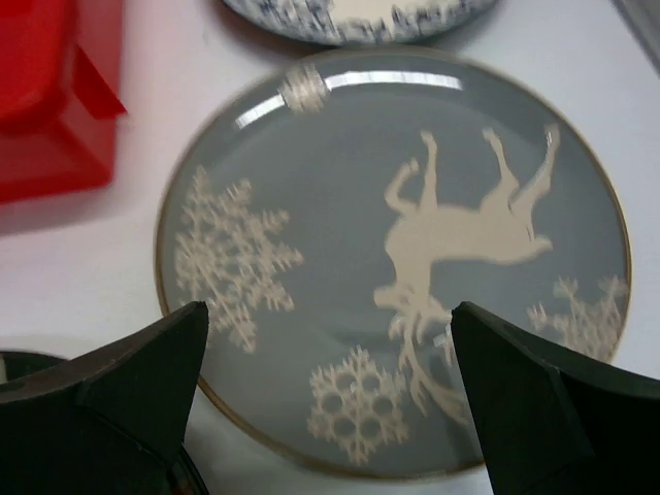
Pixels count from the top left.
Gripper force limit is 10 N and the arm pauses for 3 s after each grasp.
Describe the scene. A round grey plate with a pale deer and snowflake design lies on a white surface. Part of a red object is at the upper left, and the edge of a dish with a dark patterned rim shows at the top. Dark gripper fingers reach in from the bottom.
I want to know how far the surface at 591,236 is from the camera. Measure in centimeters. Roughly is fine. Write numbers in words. nineteen centimetres
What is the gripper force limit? The gripper force limit is 10 N.
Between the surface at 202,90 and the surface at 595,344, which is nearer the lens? the surface at 595,344
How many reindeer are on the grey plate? There is one reindeer on the grey plate.
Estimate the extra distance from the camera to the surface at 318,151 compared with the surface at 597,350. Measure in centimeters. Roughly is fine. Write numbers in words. five centimetres
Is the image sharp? No, the image is somewhat blurry and soft.
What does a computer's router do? A router passes data between networks, such as a home network and the internet.
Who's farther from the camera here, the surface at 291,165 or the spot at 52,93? the surface at 291,165
